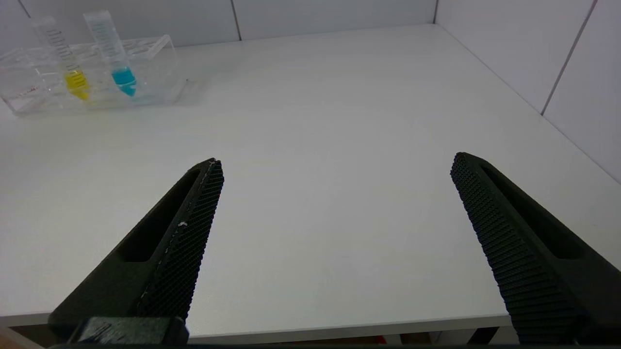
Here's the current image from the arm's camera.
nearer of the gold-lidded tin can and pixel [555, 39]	can't see any gold-lidded tin can
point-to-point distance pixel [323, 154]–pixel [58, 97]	43.7 centimetres
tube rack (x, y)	[97, 78]
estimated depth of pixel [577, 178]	31.6 centimetres
